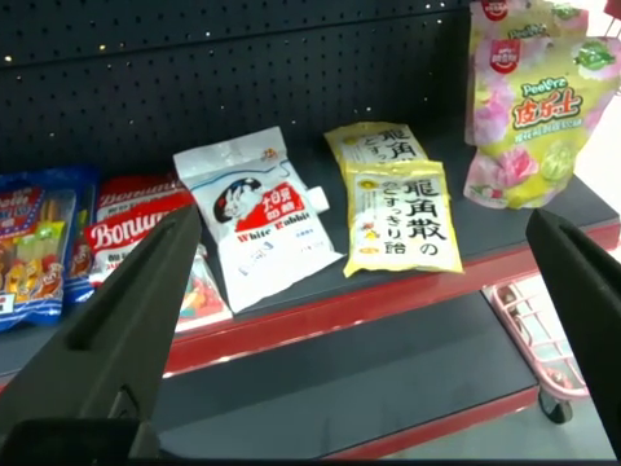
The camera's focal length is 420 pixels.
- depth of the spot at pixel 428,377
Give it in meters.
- 0.792 meters.
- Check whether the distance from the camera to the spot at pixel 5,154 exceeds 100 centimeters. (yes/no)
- No.
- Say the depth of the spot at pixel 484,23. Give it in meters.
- 0.558 meters.
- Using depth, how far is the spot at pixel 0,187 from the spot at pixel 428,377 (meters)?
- 0.739 meters.
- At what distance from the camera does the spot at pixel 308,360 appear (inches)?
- 32.3 inches.
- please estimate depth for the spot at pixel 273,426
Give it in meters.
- 0.746 meters.
